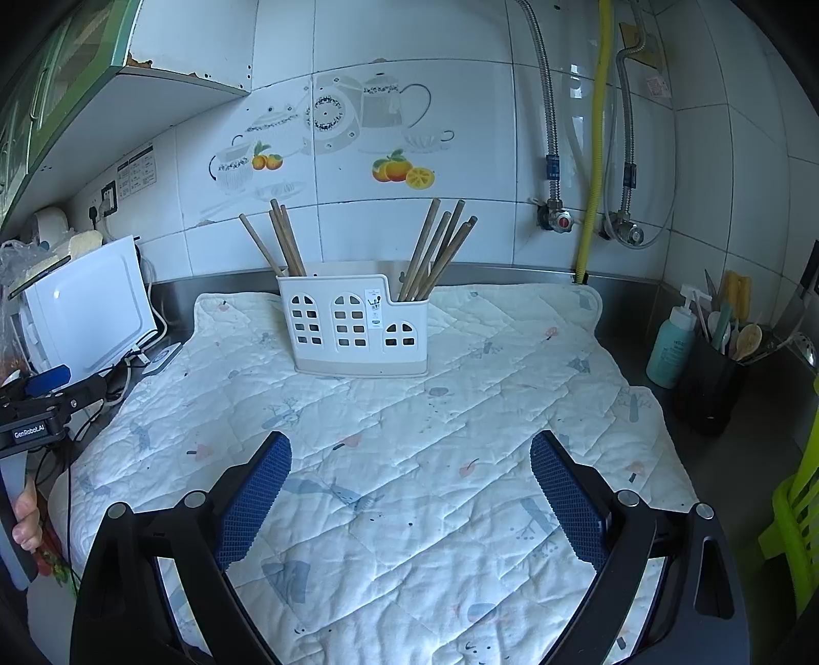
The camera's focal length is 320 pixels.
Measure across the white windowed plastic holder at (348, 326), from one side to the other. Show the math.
Real size ≈ 15.8 cm
Edge pixels: (352, 262), (354, 376)
Size in pixels = √((354 − 352)² + (376 − 262)²) = 114 px
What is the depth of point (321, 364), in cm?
43.0
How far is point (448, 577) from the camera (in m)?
0.189
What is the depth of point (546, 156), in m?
0.388
